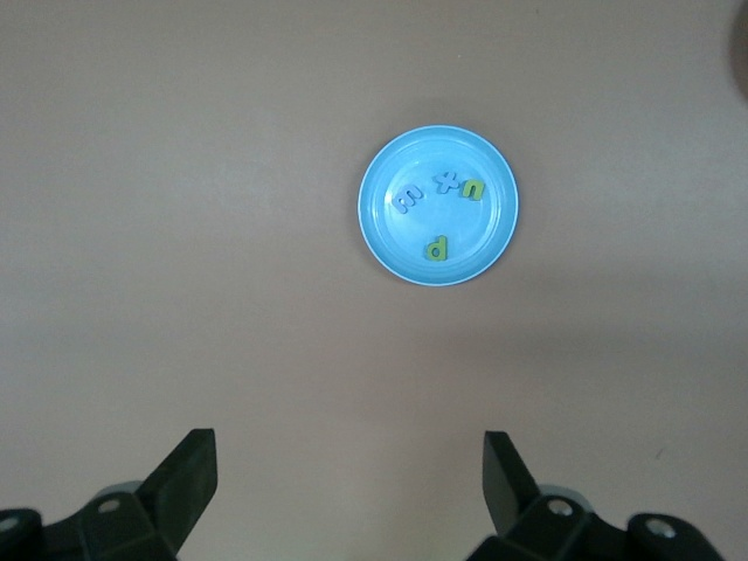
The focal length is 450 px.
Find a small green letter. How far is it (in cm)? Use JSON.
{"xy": [435, 250], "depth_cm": 58.9}
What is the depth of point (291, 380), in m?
0.633
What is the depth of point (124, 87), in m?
0.590
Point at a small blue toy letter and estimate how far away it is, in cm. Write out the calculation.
Pixel: (403, 199)
Opposite edges: (395, 207), (416, 187)
Size in pixels = √((416 - 395)² + (207 - 187)²) = 29 px
Actual size ≈ 3.7 cm
Depth = focal length · actual size / size in pixels = 450 · 3.7 / 29 = 57.4 cm
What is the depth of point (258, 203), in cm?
60.1
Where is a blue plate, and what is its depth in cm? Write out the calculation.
Pixel: (437, 198)
Opposite edges: (438, 125), (438, 285)
Size in pixels = 285 - 125 = 160 px
Actual size ≈ 19.9 cm
Depth = focal length · actual size / size in pixels = 450 · 19.9 / 160 = 56.0 cm
